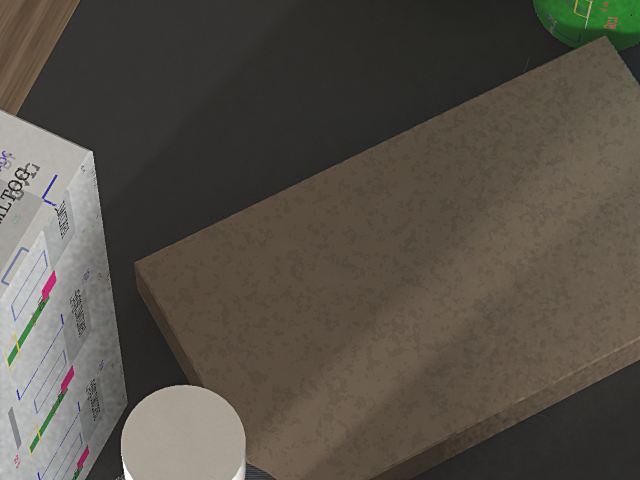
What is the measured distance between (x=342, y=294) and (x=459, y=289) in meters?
0.043

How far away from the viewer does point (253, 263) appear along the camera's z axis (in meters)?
0.910

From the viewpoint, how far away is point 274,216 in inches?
36.15

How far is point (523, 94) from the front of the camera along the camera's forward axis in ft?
3.090

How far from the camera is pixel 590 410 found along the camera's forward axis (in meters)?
0.918

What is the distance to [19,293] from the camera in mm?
714

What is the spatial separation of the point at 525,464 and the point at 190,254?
0.480 ft

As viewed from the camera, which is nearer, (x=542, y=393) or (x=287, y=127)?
(x=542, y=393)

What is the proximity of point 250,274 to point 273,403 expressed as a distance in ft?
0.169

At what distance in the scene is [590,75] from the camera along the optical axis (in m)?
0.946

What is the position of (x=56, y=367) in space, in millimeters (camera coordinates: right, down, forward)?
(-85, 41, 791)

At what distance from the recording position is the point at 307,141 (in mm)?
961

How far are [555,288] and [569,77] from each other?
8.9cm

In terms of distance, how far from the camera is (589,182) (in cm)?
92.7

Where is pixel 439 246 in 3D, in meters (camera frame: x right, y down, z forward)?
(0.044, 0.002, 0.915)

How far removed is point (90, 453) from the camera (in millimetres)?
891

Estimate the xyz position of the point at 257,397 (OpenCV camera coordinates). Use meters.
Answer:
(-0.023, 0.057, 0.888)

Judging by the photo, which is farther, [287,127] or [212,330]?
[287,127]

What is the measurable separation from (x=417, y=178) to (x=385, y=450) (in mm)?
109

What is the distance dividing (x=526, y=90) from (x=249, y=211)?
11.8 centimetres
